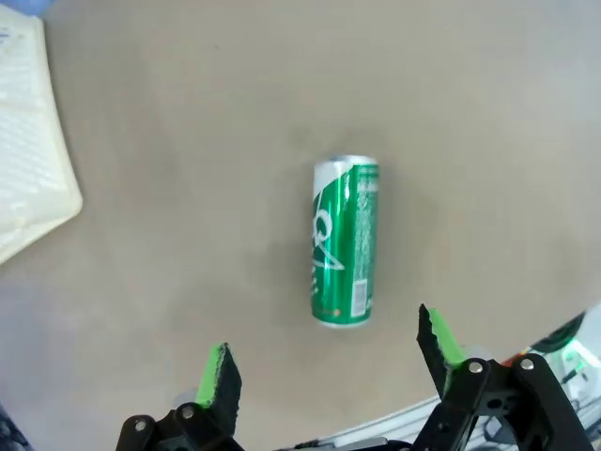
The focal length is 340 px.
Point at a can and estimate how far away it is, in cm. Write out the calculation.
Pixel: (345, 242)
Edge pixels: (342, 326), (346, 156)
Size in the image = sqrt((346 - 342)^2 + (326 - 156)^2) = 170 px
Physical size ≈ 12.0 cm
Depth = focal length * physical size / size in the image = 340 * 12.0 / 170 = 24.0 cm
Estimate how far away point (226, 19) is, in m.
0.234
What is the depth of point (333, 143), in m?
0.261
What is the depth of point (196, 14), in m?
0.229
